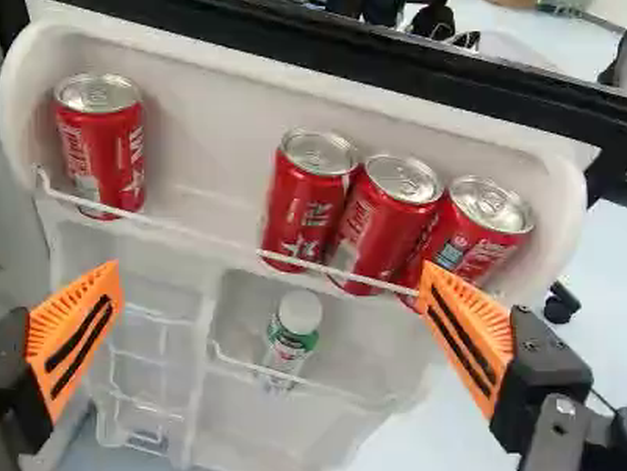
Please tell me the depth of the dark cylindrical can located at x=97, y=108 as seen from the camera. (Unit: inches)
The depth is 9.8 inches.

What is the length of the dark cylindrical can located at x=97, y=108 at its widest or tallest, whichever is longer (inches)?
Looks like 3.7 inches.

